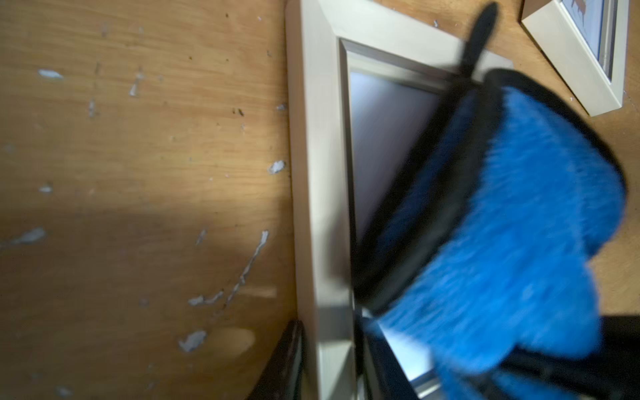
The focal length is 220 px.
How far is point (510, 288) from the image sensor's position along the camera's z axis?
0.231 feet

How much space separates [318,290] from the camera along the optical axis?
8.4 cm

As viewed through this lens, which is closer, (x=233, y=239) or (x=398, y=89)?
(x=233, y=239)

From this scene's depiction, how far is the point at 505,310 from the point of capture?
7.2cm

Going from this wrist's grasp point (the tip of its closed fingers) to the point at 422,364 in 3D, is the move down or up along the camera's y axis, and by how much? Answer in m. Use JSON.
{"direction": "down", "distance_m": 0.027}

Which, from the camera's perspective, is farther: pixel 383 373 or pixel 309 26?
pixel 309 26

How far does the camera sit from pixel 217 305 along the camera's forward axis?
0.08 meters

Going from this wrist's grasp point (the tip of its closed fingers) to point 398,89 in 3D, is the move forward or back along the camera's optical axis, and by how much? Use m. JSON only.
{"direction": "forward", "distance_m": 0.022}

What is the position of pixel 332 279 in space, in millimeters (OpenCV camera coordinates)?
(3, 29, 87)

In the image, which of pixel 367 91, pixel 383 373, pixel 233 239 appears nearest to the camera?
pixel 383 373

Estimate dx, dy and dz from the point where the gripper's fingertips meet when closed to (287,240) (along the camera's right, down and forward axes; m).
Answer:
(-0.016, -0.034, 0.000)

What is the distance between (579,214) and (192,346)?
142 millimetres

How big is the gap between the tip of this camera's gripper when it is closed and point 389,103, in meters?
0.10

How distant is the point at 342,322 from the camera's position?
8.7 cm

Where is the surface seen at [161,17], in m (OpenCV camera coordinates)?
(-0.060, -0.063, 0.082)

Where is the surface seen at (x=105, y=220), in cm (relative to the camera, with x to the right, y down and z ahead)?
(-7.2, 0.6, 7.3)

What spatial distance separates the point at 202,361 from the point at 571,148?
0.508ft

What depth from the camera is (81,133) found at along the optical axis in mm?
72

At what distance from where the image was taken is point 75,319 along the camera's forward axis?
69 millimetres

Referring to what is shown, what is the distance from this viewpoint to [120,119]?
7.6 cm

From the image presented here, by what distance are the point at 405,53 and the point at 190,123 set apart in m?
0.10

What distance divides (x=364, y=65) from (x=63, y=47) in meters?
0.11

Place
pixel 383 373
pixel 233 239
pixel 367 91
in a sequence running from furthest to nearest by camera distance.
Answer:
pixel 367 91 > pixel 233 239 > pixel 383 373

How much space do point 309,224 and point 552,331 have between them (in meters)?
0.09

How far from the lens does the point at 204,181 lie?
85 mm

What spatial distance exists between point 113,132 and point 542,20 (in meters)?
0.30

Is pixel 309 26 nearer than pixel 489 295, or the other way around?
pixel 489 295
